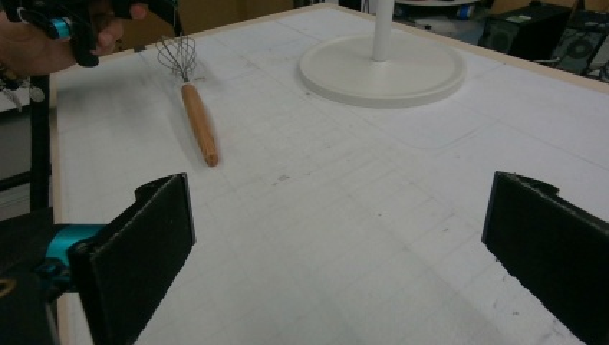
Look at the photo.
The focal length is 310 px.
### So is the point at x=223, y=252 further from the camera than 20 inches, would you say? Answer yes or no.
no

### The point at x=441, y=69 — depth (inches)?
Roughly 14.2 inches from the viewpoint.

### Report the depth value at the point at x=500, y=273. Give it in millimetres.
That's 174 millimetres.

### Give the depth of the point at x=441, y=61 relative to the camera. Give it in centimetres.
It's 37.9 centimetres away.

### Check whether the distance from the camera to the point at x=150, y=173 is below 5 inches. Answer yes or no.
no

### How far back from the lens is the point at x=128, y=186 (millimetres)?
About 263 millimetres from the camera.

